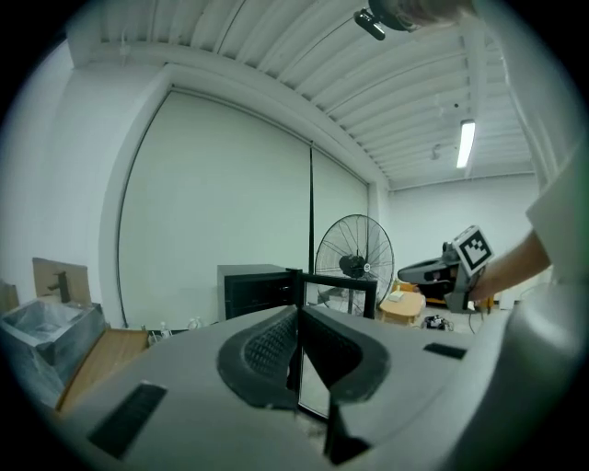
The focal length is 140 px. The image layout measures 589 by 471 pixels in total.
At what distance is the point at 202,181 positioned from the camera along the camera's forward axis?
94.0 cm

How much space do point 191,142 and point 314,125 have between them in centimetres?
136.0

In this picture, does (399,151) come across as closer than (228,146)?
No

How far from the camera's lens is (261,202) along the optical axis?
4.121ft

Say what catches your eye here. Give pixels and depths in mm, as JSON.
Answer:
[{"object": "fridge", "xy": [253, 287], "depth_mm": 650}]

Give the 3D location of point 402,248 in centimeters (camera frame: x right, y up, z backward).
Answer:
(250.1, -30.6, -278.9)

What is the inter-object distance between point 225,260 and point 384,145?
2831 mm

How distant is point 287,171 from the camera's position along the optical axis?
4.772ft

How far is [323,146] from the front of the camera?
1.769 meters

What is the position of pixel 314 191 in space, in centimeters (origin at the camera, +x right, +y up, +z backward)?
(22.8, 55.5, -169.0)

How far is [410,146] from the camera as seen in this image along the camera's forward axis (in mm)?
1731

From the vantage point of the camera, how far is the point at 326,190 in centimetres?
184.4

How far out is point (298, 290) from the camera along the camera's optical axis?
690 mm

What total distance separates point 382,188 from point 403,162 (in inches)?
28.88

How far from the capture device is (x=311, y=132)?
1.517 meters

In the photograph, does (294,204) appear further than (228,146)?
Yes

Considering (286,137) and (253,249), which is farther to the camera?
(286,137)

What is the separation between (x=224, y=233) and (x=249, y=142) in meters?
0.929
